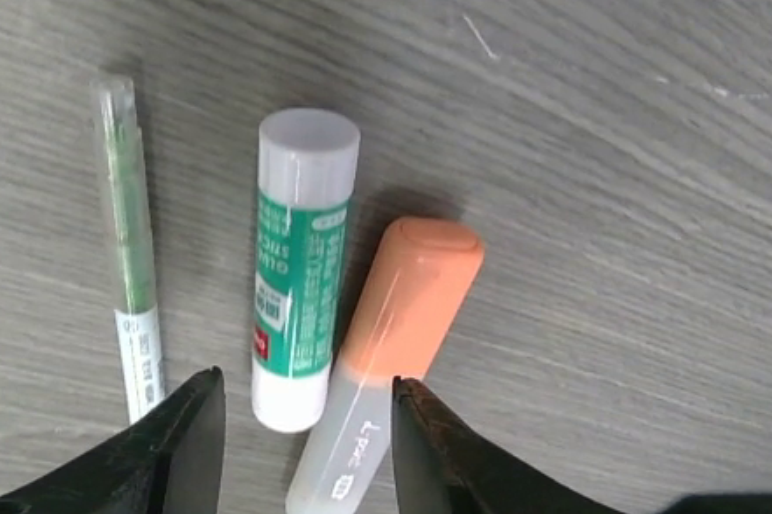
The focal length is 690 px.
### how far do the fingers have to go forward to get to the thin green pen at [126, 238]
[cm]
2.2 centimetres

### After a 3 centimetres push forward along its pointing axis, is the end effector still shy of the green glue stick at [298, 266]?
no

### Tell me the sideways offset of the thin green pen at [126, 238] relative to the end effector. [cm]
3.8 centimetres left

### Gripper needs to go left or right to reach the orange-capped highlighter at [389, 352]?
right

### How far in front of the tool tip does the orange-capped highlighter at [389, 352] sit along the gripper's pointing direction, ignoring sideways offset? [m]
0.017 metres

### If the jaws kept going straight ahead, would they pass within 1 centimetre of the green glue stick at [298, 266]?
no

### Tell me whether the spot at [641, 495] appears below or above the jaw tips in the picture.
below

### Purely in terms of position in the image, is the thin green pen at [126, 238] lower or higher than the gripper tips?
higher

